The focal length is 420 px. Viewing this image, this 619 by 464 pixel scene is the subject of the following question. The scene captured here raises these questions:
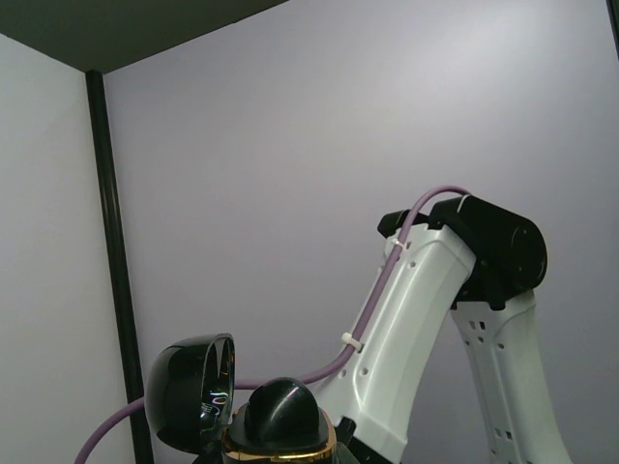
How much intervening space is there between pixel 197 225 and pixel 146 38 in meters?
0.434

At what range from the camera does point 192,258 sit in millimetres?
910

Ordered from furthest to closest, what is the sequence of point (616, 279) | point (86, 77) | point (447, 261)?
point (86, 77)
point (616, 279)
point (447, 261)

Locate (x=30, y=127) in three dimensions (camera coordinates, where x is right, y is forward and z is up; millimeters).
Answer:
(-561, 800, 211)

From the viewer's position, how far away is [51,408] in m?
0.733

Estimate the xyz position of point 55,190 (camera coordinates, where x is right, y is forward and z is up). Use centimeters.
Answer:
(-52.8, 83.2, 8.6)

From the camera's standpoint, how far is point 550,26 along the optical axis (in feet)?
2.334

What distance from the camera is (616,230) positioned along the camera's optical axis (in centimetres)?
68.1

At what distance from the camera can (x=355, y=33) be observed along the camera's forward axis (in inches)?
32.09

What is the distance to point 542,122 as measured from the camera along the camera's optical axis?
71.4 cm

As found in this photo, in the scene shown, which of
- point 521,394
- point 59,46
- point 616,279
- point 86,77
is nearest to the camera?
point 521,394

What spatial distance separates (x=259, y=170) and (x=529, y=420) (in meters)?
0.641

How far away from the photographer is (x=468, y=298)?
39.8 cm

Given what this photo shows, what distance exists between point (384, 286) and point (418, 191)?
0.469 meters

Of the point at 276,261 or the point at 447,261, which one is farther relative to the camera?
the point at 276,261

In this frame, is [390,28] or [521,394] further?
[390,28]

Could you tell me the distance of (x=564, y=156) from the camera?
70.4cm

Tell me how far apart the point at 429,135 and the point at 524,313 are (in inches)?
17.95

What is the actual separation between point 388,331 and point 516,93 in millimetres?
591

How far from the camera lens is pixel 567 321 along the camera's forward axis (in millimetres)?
700

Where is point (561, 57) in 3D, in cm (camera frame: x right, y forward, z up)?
(40.3, 70.6, 28.1)

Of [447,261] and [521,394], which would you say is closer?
[447,261]

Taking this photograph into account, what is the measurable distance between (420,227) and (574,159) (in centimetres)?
48.8
